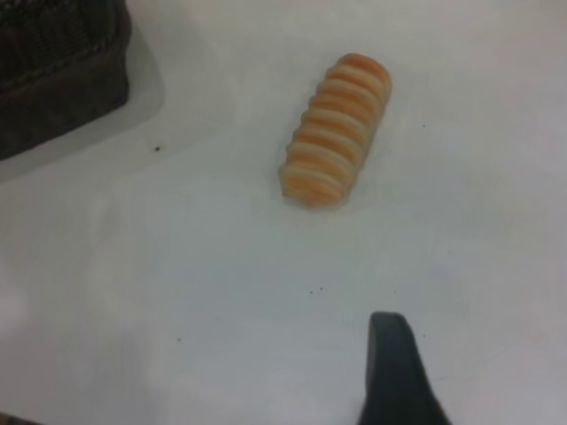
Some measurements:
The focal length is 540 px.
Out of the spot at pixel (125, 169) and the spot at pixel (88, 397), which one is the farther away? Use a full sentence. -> Of the pair the spot at pixel (125, 169) and the spot at pixel (88, 397), the one farther out is the spot at pixel (125, 169).
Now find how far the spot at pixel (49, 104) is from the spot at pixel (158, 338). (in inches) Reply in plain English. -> Straight-line distance, the spot at pixel (158, 338) to the spot at pixel (49, 104): 8.4 inches.
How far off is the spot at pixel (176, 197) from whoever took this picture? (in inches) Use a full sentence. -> Along the camera's viewing axis, the spot at pixel (176, 197) is 18.7 inches out.
